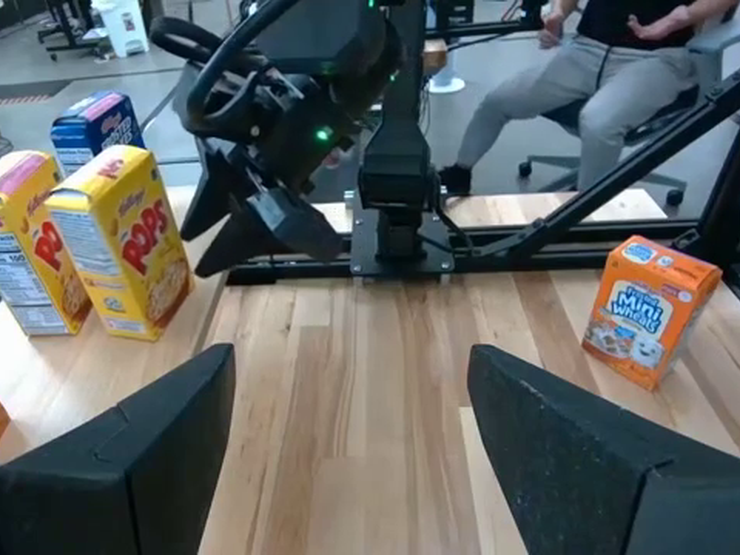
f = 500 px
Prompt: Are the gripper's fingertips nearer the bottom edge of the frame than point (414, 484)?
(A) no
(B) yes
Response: (A) no

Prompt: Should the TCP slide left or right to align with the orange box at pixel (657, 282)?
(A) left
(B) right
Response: (B) right

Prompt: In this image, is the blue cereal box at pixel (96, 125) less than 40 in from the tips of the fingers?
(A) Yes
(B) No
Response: (A) Yes

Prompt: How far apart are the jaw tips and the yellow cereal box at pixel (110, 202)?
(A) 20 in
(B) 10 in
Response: (B) 10 in

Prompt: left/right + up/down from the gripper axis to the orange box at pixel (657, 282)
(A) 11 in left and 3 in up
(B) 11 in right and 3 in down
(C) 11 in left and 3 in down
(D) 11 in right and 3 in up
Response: (B) 11 in right and 3 in down

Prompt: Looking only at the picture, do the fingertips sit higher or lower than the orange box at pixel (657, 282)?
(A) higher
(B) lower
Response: (B) lower

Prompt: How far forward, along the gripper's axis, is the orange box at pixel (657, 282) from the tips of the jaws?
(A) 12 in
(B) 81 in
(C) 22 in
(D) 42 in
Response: (A) 12 in

